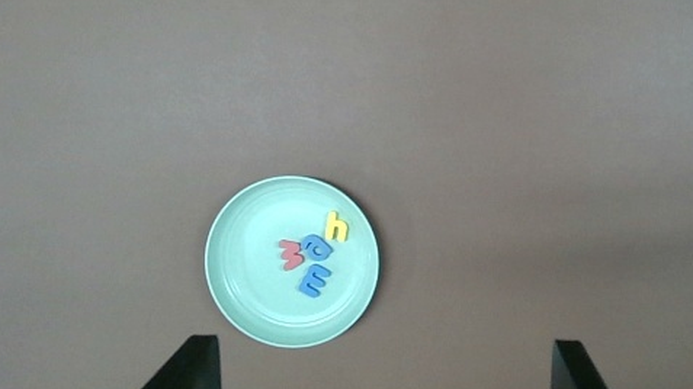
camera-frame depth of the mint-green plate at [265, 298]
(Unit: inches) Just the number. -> 26.2
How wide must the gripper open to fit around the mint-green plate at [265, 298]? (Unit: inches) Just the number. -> 7.8
